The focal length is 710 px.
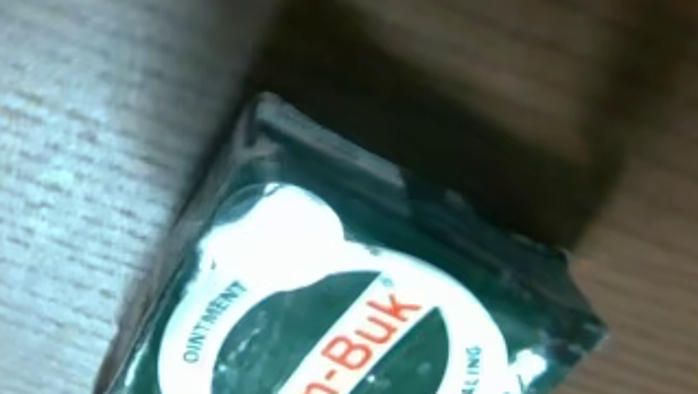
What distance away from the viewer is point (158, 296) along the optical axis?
4.10 inches

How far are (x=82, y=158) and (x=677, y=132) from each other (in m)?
0.10

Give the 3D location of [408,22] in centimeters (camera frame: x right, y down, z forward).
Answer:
(0.8, -2.6, 11.2)

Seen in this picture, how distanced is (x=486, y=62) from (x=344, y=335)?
0.05m

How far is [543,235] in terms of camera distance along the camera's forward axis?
0.13 m

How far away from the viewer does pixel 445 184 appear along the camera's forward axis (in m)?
0.12

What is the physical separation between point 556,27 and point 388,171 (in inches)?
1.30

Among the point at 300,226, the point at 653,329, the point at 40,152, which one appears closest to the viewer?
the point at 300,226

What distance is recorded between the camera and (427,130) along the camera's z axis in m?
0.12

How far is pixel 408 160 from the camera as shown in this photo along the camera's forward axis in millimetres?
123

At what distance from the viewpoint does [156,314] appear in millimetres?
102

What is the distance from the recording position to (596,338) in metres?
0.11

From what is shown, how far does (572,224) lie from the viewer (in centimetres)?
13.1

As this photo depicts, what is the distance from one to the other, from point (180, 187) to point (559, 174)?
2.53 inches

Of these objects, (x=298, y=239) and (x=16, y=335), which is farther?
(x=16, y=335)

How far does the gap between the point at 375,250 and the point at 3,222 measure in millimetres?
70

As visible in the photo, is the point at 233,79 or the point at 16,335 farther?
the point at 16,335

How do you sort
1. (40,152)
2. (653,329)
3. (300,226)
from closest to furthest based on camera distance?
(300,226) → (40,152) → (653,329)

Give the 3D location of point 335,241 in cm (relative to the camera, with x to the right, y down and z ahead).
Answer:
(-0.2, 0.6, 9.8)

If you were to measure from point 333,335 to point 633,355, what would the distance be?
7.1 centimetres

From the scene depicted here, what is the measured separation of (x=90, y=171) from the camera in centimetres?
11.9

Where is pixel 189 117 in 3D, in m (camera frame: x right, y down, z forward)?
(-0.027, -0.013, 0.116)
